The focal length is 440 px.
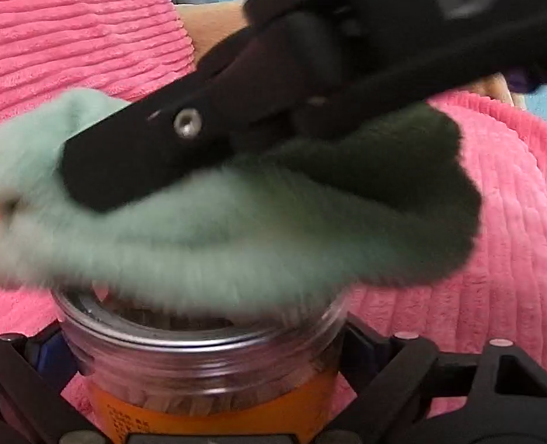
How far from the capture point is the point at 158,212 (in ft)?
0.28

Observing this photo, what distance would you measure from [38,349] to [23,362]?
0.02 meters

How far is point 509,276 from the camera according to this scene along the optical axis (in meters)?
0.23

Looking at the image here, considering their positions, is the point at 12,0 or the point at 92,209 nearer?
the point at 92,209

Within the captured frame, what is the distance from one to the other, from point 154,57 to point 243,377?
1.943ft

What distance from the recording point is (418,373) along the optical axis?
8.6 cm

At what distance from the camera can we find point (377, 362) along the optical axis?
10.6cm

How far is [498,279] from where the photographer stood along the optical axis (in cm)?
22.6

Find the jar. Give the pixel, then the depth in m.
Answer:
(211, 381), 0.090 m

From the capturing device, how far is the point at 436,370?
0.305ft

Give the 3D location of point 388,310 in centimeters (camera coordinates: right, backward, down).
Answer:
(5.8, -21.1, 4.3)

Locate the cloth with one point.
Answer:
[223, 206]

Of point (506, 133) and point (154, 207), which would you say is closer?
point (154, 207)

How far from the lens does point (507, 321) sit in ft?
0.65

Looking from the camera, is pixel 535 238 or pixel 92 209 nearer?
pixel 92 209

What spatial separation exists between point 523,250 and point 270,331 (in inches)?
8.93

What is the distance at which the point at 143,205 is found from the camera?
0.09 metres

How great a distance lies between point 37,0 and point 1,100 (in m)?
0.14

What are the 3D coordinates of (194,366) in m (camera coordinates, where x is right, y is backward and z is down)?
(-0.016, -0.088, 0.030)
